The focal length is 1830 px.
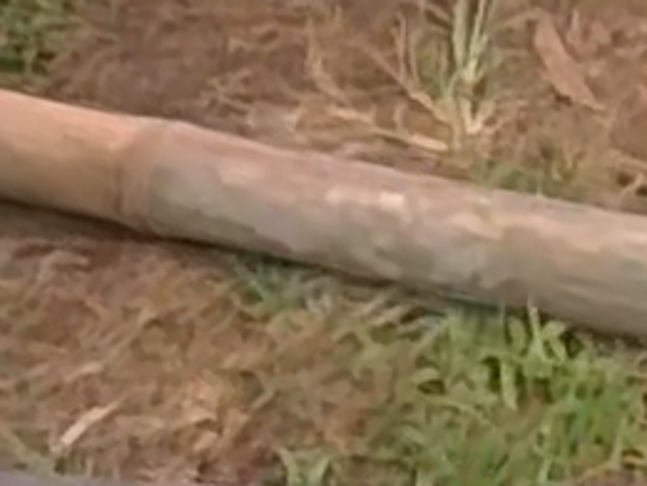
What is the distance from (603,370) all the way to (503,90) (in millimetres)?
215

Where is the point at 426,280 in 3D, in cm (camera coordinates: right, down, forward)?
(5.2, 1.9, 92.0)

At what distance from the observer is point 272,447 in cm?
91.2

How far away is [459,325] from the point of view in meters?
0.928

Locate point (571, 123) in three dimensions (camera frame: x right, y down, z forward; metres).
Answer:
(0.139, -0.067, 1.017)

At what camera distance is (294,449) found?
35.80 inches

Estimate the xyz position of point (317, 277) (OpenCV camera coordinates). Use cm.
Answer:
(-0.3, 1.8, 94.2)

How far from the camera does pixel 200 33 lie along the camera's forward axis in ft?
3.733

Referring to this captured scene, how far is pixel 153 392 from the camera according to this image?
3.139ft

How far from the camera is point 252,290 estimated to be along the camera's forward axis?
95.9 centimetres

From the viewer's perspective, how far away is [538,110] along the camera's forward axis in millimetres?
1027

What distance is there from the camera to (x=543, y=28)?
1.086 meters

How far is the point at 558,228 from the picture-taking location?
0.891 metres
